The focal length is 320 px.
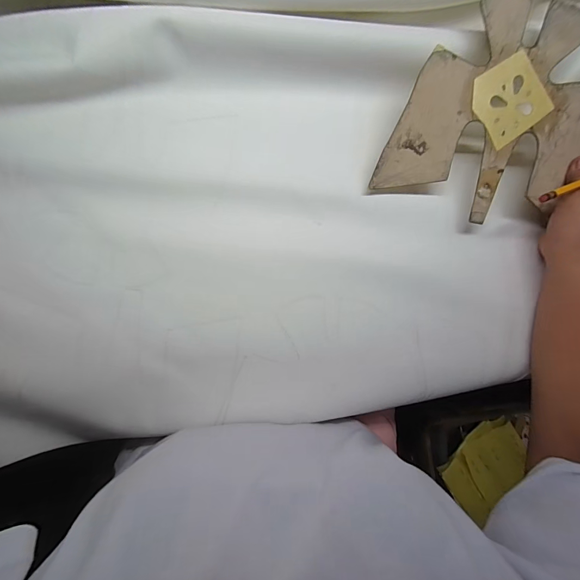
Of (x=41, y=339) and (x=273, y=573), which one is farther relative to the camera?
(x=41, y=339)

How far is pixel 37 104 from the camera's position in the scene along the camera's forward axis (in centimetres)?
31.2

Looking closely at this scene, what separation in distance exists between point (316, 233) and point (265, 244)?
57 mm

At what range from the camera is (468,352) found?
364mm

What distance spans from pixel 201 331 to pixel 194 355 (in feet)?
0.083

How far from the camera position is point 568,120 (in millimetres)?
333

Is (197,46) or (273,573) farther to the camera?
(197,46)

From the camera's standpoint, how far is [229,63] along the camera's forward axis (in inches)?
12.71

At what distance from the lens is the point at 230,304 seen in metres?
0.333

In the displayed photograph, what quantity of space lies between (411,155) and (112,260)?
0.328m

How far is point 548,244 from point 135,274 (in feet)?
1.433

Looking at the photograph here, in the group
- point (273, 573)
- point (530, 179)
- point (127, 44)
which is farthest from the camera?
point (530, 179)

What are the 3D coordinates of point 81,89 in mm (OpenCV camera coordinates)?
(-204, -196, 316)

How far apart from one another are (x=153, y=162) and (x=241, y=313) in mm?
181

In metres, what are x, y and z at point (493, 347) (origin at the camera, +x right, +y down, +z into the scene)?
(0.230, 0.065, 0.365)

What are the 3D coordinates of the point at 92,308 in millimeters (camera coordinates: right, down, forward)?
(-196, 19, 320)

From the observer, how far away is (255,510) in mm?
216

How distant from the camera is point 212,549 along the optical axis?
19.0 centimetres

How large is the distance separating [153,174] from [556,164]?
0.423 meters

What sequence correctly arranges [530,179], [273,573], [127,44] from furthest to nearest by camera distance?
[530,179] → [127,44] → [273,573]

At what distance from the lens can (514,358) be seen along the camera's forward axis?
14.46 inches

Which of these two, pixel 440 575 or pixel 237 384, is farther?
pixel 237 384

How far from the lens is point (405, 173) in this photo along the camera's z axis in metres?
0.347
